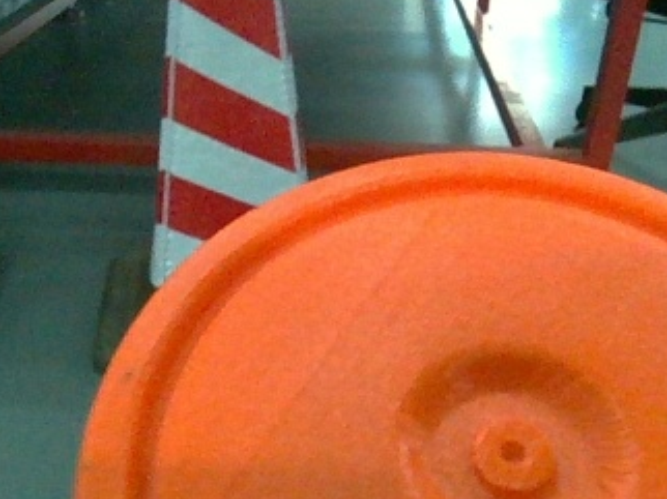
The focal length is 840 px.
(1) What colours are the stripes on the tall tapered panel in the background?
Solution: The stripes are red and white.
(2) Depth estimate for the surface at (166, 148), please. Measure in millimetres. Return JSON.
Solution: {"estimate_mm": 983}
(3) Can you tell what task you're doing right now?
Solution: Not for certain, but my camera is close up to a large round object, perhaps to inspect or handle it.
(4) I'd like the distance from the camera to the surface at (498, 79). Measure in millimetres. Return JSON.
Solution: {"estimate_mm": 1701}
(5) Tell me how far into the scene the orange round disc at pixel (523, 481) sits, measured from the camera. Measure in millimetres. Return JSON.
Solution: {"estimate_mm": 67}
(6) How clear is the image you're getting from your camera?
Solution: Grainy and rather soft.
(7) how far is the orange round disc at pixel (523, 481) from the surface at (512, 131) in real life
Measure in millimetres. Return JSON.
Solution: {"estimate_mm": 1481}
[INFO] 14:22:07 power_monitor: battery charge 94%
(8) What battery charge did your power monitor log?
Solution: 94%
